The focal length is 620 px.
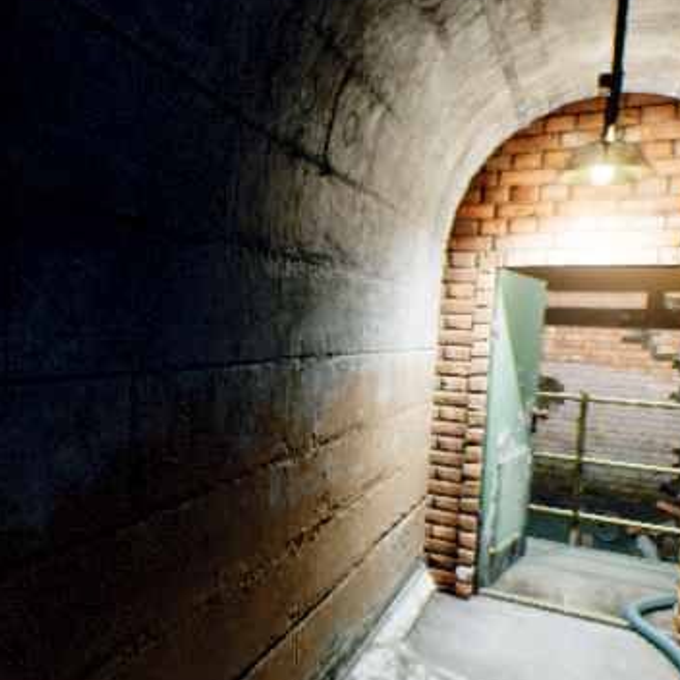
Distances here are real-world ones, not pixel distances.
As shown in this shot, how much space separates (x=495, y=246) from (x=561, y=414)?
198 inches

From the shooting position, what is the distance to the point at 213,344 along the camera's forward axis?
1.60m

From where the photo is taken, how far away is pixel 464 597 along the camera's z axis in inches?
160

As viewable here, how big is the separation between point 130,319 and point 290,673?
159 centimetres

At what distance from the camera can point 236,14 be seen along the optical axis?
5.03ft

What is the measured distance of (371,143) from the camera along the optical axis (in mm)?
2556

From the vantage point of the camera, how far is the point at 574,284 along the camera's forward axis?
829cm

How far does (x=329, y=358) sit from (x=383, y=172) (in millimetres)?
893

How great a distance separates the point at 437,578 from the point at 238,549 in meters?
2.71

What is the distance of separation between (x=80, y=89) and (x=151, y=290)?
430 mm

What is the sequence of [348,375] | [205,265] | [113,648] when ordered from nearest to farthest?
[113,648] → [205,265] → [348,375]

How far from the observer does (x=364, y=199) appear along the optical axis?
8.61 feet

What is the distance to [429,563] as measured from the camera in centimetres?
417

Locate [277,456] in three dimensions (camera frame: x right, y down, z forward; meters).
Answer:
(-0.21, 0.39, 2.01)

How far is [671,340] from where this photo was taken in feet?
26.4

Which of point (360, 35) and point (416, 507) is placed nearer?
point (360, 35)

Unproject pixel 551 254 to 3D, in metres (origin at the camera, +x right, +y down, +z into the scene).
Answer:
(1.20, -0.49, 3.91)

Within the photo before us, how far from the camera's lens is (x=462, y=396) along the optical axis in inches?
162

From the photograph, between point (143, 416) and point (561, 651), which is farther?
point (561, 651)

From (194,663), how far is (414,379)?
2.32 m

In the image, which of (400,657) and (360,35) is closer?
(360,35)

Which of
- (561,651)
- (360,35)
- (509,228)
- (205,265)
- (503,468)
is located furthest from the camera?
(503,468)

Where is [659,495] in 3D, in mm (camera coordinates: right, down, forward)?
(3758, 1906, 8095)
